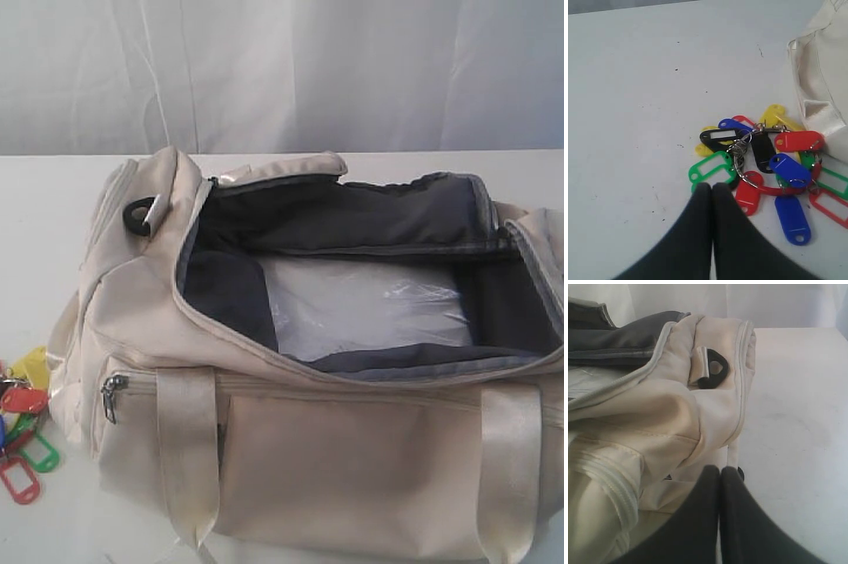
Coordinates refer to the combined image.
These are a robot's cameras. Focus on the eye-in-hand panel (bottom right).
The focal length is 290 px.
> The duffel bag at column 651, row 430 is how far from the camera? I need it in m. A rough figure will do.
About 0.19 meters.
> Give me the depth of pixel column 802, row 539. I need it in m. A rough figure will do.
That's 0.26 meters.
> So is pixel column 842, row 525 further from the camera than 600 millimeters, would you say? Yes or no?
no
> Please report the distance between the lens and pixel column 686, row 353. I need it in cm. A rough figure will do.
27 centimeters or so.
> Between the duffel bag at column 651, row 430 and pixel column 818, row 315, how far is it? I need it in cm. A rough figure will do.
Somewhere around 69 centimeters.
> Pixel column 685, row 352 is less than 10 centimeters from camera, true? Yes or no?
no
